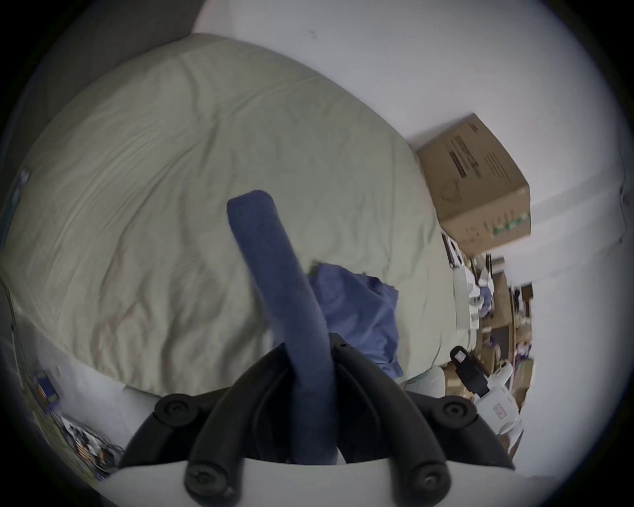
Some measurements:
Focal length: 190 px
> how far away is the spot at (193, 197) from the camera in this shot
A rough figure will do.
Approximately 9 inches.
> how far away is the spot at (295, 101) from the camera in this shot
A rough figure will do.
Approximately 17 inches.
> how far away is the spot at (387, 231) from the camera in this shot
A rough figure will do.
Approximately 18 inches.
